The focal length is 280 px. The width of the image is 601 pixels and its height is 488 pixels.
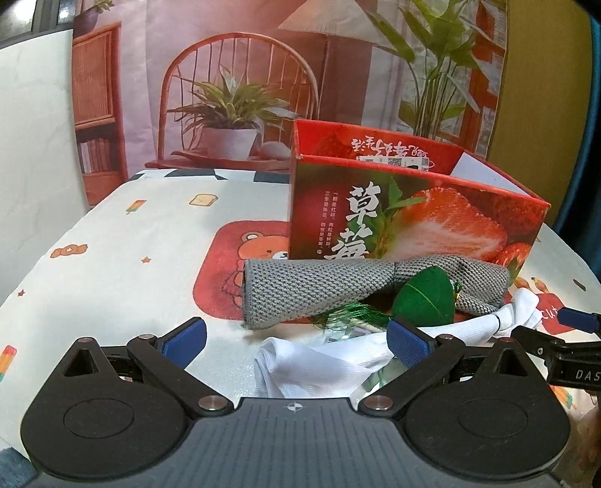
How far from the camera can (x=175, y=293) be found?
25.5 centimetres

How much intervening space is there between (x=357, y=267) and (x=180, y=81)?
2.229ft

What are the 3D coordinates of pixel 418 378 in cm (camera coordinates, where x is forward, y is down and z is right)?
(6.6, 3.6, 3.4)

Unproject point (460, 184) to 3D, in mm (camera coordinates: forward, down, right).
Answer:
(216, -60, 151)

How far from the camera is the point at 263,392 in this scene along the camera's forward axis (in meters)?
0.179

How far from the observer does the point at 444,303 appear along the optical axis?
0.653 feet

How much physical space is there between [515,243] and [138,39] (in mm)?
936

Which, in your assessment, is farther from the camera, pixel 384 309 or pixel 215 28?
pixel 215 28

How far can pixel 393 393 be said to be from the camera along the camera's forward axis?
0.200 ft

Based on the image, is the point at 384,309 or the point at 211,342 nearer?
the point at 211,342

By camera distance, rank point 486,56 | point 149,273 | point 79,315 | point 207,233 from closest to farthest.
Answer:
point 79,315
point 149,273
point 207,233
point 486,56

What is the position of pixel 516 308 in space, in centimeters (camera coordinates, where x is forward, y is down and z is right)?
(21.3, 6.0, 22.7)

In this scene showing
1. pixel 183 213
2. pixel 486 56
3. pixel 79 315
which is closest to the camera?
pixel 79 315

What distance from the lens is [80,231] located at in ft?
1.088

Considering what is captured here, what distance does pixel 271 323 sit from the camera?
21.9 cm

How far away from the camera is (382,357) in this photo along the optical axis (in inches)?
6.93

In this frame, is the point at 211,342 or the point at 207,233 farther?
the point at 207,233

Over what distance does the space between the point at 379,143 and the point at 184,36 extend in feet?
1.888

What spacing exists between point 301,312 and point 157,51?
0.761m

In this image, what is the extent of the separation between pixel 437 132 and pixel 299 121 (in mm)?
460

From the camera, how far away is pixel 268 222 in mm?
385

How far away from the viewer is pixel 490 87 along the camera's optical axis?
1.729ft

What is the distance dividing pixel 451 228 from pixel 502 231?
7.4 cm
